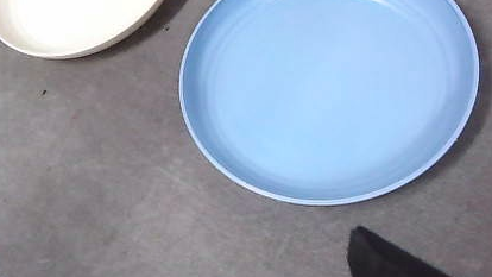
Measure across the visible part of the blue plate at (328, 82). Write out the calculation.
Physical span ≈ 19.8 cm
Opposite edges: (181, 77), (478, 77)
Span in pixels = 478 - 181 = 297 px
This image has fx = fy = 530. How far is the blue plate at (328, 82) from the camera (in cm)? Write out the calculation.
Depth = focal length · physical span / span in pixels = 530 · 19.8 / 297 = 35.3 cm
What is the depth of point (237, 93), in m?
0.406
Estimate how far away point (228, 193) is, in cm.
38.2
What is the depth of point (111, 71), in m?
0.459
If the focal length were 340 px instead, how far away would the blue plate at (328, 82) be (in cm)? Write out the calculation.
Depth = focal length · physical span / span in pixels = 340 · 19.8 / 297 = 22.7 cm
